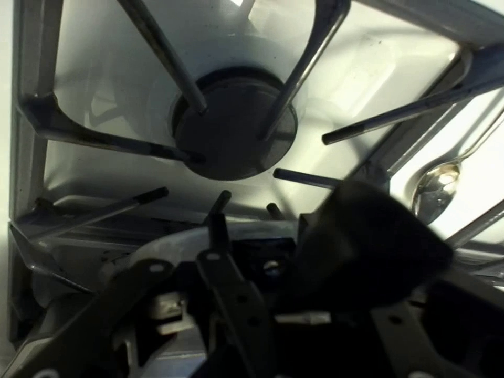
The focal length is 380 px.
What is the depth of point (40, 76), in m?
0.199
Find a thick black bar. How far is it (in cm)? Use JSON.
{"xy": [140, 200], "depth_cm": 25.2}
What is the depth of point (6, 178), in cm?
25.1
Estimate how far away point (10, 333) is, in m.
0.418
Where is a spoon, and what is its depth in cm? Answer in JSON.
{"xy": [436, 187], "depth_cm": 29.7}
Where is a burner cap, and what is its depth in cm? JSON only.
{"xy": [217, 134], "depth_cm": 23.4}
